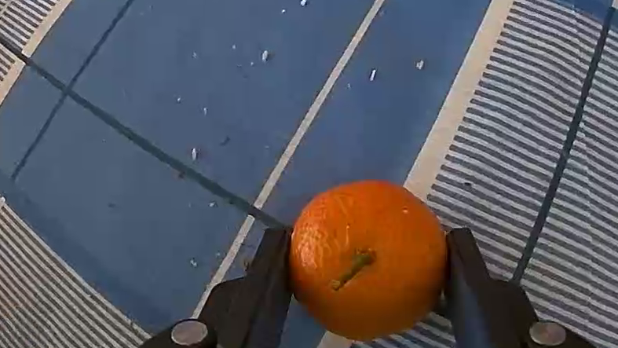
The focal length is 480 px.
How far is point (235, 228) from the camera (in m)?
0.139
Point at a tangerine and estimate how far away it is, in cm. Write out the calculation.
Position in the image: (366, 245)
Edge pixels: (290, 260), (446, 260)
Size in the image = 446 − 290 = 156 px
Physical size ≈ 3.6 cm
Distance from the camera = focal length × physical size / size in the image = 480 × 3.6 / 156 = 11.1 cm
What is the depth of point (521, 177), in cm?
13.6
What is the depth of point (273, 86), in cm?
15.6
